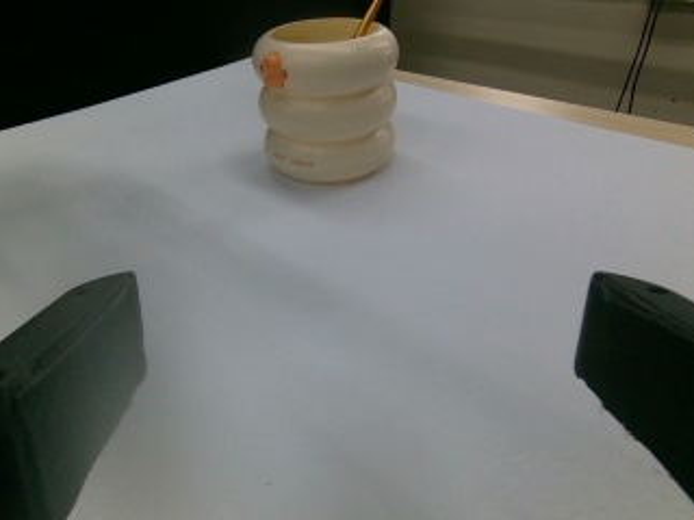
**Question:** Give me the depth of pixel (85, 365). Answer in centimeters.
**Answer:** The camera is separated from pixel (85, 365) by 6.9 centimeters.

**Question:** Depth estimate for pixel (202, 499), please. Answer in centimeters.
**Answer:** The camera sees pixel (202, 499) at a depth of 16.9 centimeters.

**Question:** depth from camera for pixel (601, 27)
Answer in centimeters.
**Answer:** Along the camera's viewing axis, pixel (601, 27) is 130.2 centimeters out.

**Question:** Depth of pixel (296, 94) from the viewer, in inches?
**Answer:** From the viewpoint of this photo, pixel (296, 94) is 12.2 inches away.

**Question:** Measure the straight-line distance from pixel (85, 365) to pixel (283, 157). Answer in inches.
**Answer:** Going straight from pixel (85, 365) to pixel (283, 157) covers 11.5 inches.

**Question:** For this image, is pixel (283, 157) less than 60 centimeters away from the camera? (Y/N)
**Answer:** Y

